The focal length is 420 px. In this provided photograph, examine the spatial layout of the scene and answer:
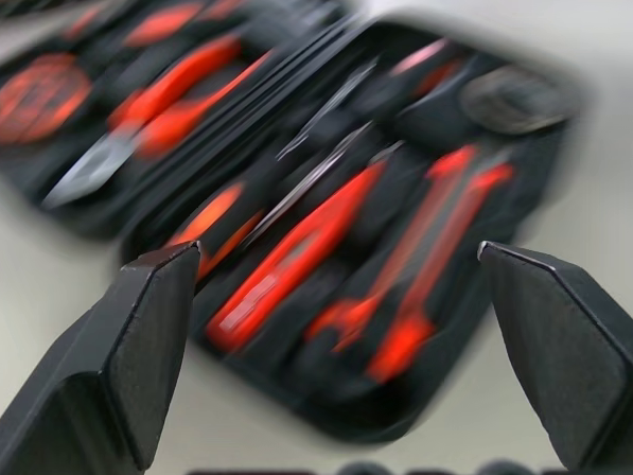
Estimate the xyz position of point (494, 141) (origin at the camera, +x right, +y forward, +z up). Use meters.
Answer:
(0.091, 0.214, 0.049)

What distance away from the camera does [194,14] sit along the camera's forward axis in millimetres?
258

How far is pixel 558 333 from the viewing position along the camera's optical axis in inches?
2.93

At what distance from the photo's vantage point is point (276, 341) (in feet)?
0.489

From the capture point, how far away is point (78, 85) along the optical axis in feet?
0.717

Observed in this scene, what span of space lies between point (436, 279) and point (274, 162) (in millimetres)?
90

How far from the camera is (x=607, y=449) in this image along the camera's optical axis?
0.209 feet

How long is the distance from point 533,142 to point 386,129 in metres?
0.074

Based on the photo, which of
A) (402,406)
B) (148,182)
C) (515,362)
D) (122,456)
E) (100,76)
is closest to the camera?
(122,456)

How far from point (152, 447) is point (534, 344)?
0.073 metres

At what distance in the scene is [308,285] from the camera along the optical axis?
16.3 cm

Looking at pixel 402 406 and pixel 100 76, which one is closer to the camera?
pixel 402 406

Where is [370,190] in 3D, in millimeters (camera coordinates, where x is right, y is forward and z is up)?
(25, 192, 21)

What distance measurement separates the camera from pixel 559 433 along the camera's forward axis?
7.4cm

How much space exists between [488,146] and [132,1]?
0.243 metres

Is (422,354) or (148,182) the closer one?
(422,354)

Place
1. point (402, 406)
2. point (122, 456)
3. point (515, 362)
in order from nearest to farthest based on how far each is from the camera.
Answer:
point (122, 456) < point (515, 362) < point (402, 406)

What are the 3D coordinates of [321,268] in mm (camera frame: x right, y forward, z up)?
(2, 170, -13)

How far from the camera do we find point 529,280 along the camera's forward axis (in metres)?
0.085

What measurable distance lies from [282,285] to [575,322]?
0.108m

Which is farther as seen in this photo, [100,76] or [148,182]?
[100,76]

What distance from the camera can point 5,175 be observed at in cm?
18.5
